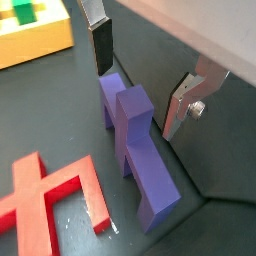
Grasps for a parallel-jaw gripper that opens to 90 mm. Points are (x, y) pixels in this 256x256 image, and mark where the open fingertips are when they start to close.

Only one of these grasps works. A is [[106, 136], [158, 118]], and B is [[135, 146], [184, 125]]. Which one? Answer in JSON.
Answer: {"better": "A", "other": "finger_hits_object"}

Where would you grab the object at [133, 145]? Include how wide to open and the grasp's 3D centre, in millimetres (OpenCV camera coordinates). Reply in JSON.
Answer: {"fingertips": [[104, 135], [158, 115]], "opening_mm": 69, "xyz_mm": [9, -2, 186]}

